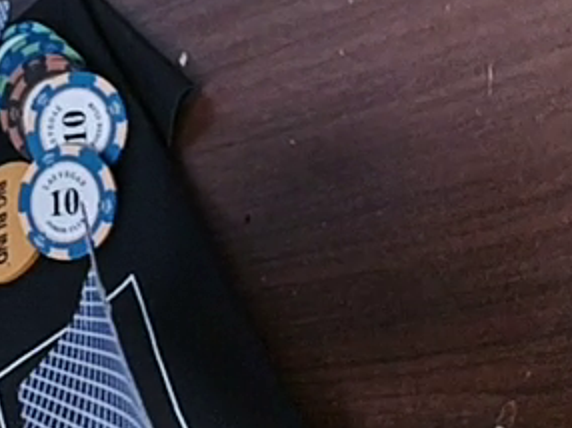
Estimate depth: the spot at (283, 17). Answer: roughly 22.2 cm
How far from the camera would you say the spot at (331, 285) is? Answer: roughly 18.6 cm
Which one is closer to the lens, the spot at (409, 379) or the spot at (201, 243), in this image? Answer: the spot at (409, 379)
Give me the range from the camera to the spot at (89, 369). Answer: roughly 20.3 cm
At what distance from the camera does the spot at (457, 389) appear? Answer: roughly 16.3 cm
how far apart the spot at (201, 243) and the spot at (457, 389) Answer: roughly 8.6 cm
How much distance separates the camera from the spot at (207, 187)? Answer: roughly 21.3 cm
